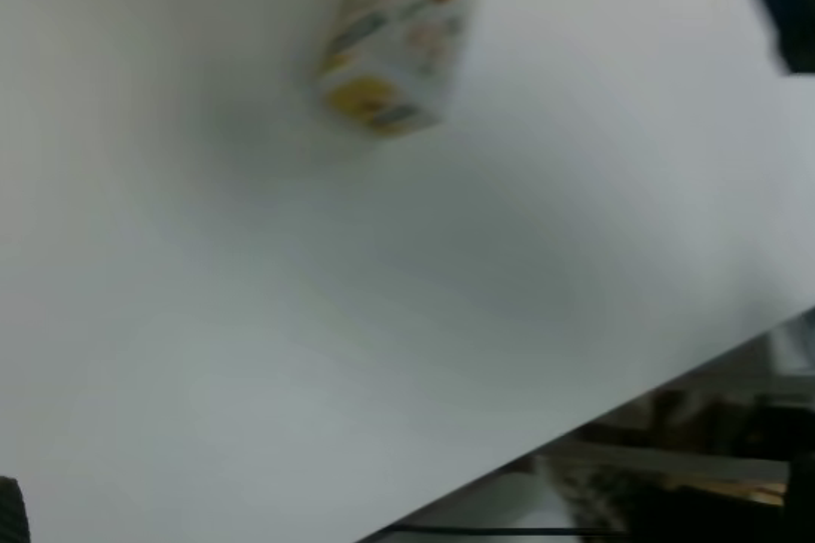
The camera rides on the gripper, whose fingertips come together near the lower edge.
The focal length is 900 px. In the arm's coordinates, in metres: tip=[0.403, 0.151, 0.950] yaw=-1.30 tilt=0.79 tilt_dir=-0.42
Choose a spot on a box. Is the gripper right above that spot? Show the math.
Box: pixel (396, 36)
Spot straight below the gripper: (33, 504)
Gap right in the picture ≈ 0.113 m
Gap up in the picture ≈ 0.169 m
Picture right, in the arm's axes = (cos(yaw), sin(yaw)) = (cos(-1.30), sin(-1.30)) = (0.267, -0.964)
Picture up, in the arm's axes = (-sin(yaw), cos(yaw)) = (0.964, 0.267)
Move = gap right × picture right + gap up × picture up = 0.113 × (0.267, -0.964) + 0.169 × (0.964, 0.267) = (0.193, -0.064) m
Target = tip + move = (0.403, 0.151) + (0.193, -0.064) = (0.596, 0.087) m
Distance to move = √(0.193² + (-0.064)²) = 0.203 m
Lined up (within 0.02 m)? 0.203 ≥ 0.02, so no
